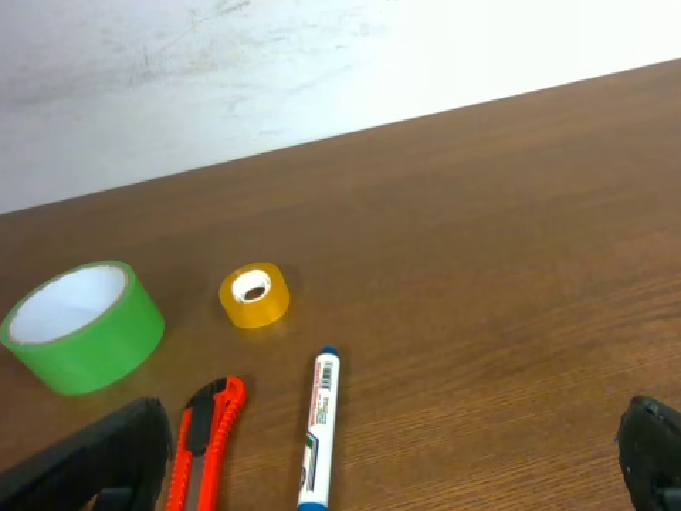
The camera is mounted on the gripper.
Measured left/right from the fingertips, the green tape sits 0.264 m left.
The straight-line distance between the gripper tips and the marker is 0.190 m.
Along the tool axis, the orange cutter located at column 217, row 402 sits beyond the tool tip by 0.144 m.
The side of the gripper that the orange cutter is on is the left.
